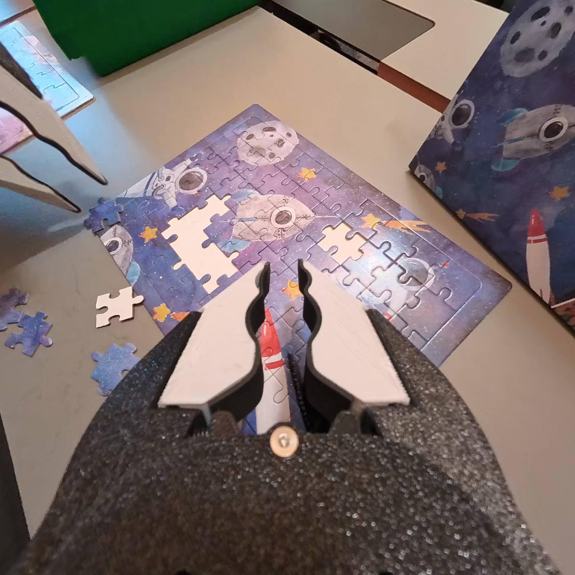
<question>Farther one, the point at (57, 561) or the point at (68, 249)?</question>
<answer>The point at (68, 249).</answer>
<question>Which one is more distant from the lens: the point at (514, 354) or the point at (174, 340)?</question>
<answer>The point at (514, 354).</answer>
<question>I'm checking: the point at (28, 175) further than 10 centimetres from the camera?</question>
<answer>Yes.</answer>
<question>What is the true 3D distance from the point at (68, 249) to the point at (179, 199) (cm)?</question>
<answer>11.2 centimetres.</answer>
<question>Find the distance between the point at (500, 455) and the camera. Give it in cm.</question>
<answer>14.0 centimetres.</answer>
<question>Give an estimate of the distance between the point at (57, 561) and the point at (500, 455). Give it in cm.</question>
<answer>19.7 centimetres.</answer>
